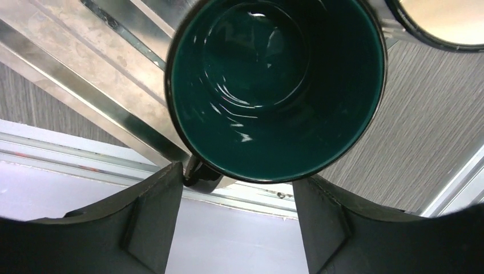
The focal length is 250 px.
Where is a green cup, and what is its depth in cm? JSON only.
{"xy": [276, 71], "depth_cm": 16.3}
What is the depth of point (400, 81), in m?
0.189
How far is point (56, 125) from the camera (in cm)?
19.3
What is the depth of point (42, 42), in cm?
16.3
